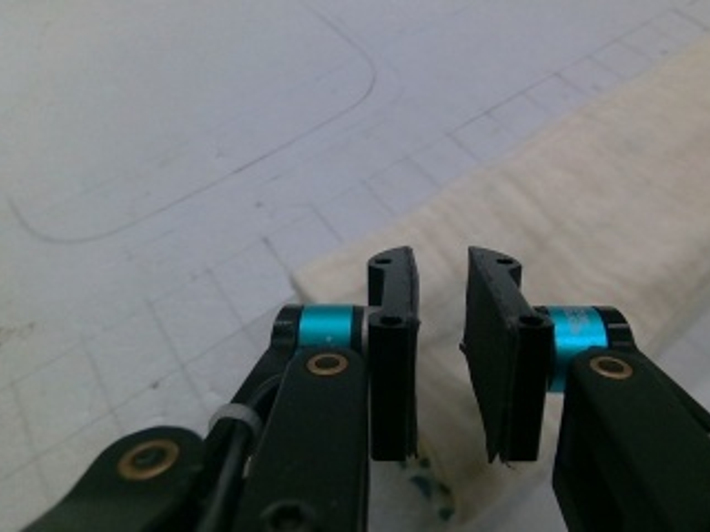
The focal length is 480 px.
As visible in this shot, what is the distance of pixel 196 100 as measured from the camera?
198 millimetres

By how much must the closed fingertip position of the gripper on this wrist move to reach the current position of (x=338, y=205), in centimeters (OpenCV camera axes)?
(-2.4, -2.8, 5.2)

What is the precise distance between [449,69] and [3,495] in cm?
20.1

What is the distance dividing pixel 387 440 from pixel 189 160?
0.14 meters

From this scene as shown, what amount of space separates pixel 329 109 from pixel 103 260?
0.10 metres

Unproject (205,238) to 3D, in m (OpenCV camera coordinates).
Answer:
(-0.048, -0.009, 0.160)

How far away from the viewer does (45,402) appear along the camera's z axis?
0.14 metres

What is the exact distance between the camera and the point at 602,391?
6.0cm

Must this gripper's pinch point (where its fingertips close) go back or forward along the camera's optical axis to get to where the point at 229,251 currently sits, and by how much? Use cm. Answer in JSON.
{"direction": "forward", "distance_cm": 4.4}

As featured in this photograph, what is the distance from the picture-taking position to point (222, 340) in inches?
5.52

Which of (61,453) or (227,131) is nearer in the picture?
(61,453)

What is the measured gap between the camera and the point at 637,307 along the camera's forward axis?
0.12 metres

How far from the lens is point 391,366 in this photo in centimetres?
7.6

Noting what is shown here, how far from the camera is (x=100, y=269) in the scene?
6.18 inches

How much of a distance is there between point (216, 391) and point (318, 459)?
0.292ft

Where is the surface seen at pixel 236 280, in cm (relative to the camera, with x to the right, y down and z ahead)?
(-3.6, 0.4, 15.1)

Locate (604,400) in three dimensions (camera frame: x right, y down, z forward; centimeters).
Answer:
(3.2, 1.7, 5.9)

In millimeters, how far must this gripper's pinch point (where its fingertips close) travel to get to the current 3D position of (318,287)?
43

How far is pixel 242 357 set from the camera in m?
0.14

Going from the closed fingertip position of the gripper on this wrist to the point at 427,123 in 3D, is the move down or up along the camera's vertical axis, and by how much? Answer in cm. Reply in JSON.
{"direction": "up", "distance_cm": 6.2}

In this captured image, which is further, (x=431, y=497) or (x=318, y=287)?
(x=318, y=287)

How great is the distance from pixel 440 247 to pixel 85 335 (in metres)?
0.11

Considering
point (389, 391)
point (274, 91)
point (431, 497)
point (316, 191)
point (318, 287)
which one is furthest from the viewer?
point (274, 91)

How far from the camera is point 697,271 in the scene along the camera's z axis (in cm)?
13.6

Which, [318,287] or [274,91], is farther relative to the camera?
[274,91]

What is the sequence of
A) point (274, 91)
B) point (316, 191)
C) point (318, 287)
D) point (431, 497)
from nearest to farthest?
1. point (431, 497)
2. point (318, 287)
3. point (316, 191)
4. point (274, 91)

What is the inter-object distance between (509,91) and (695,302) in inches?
4.15
